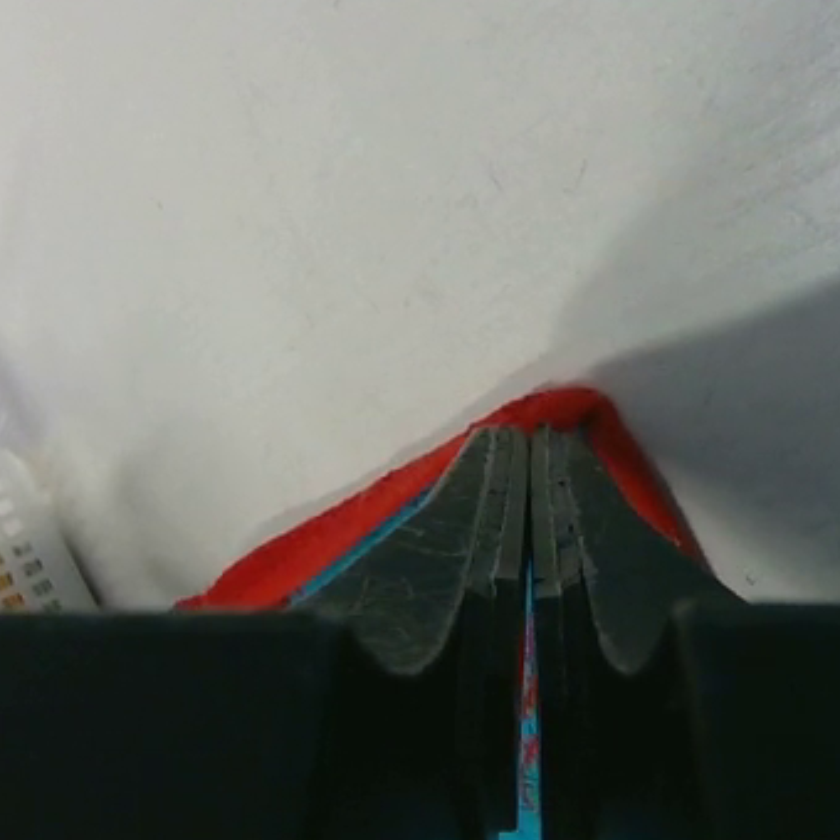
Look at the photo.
Q: How much more must the gripper move forward for its fingers to be level with the red towel at pixel column 579, row 411?
A: Looks like 0.006 m.
Q: Exercise: find the lateral displacement from the fingertips to the red towel at pixel column 579, row 411.
A: Close to 0.010 m right.
